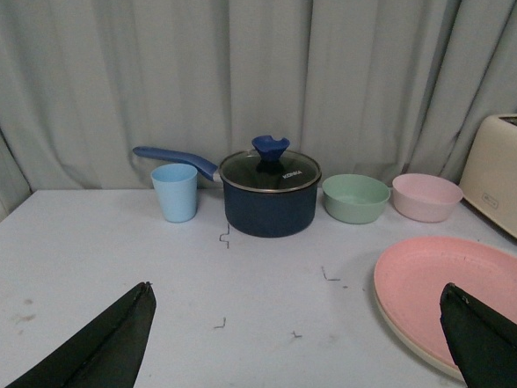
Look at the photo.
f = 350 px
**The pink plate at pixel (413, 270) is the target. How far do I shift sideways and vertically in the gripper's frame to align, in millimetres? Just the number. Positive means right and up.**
+207, -244

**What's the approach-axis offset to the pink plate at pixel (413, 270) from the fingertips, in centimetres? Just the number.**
30.2

